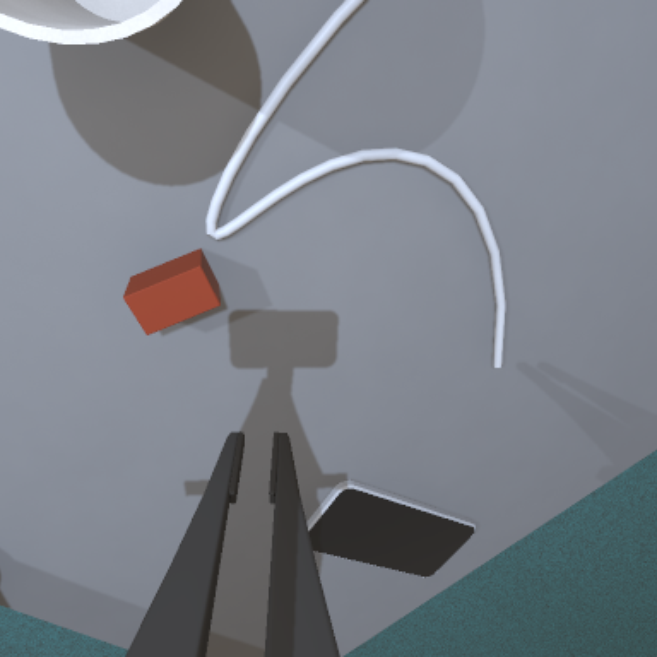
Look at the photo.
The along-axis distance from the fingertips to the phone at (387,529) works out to 13.9 centimeters.
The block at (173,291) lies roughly 13.2 centimeters from the fingertips.
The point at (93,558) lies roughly 30.8 centimeters from the fingertips.
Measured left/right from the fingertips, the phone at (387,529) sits 8.1 centimeters right.
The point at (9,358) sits 21.0 centimeters from the gripper's fingertips.
